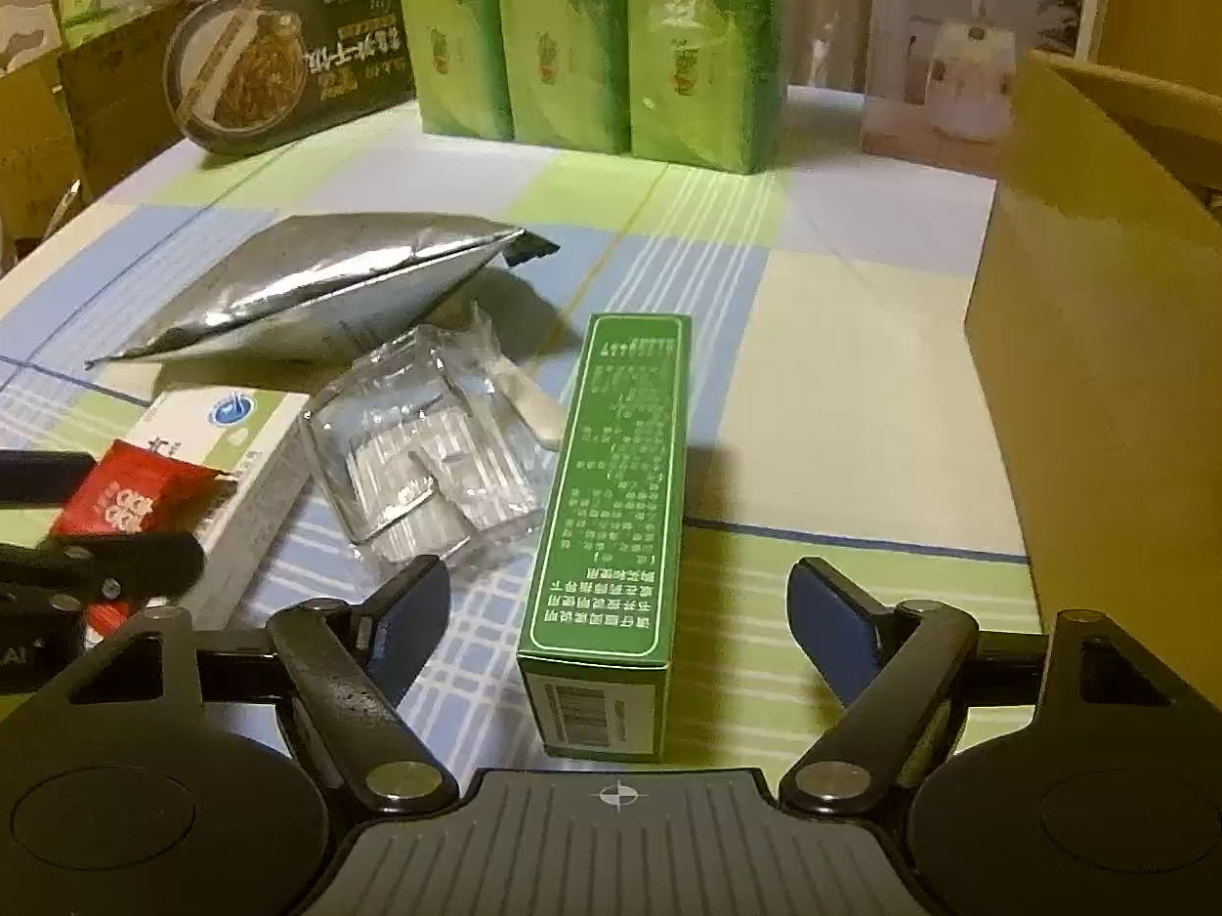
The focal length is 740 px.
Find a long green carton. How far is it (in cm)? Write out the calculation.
Pixel: (615, 491)
Opposite edges: (543, 528), (680, 541)
Size in the image = √((680 − 543)² + (541 − 528)²) = 138 px
Physical size ≈ 3.0 cm
Distance = focal length × physical size ÷ size in the image = 740 × 3.0 ÷ 138 = 16.1 cm
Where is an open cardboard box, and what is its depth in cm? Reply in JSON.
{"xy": [1158, 384], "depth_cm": 13.2}
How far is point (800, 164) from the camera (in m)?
0.431
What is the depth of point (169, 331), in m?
0.245
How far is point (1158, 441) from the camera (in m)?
0.130
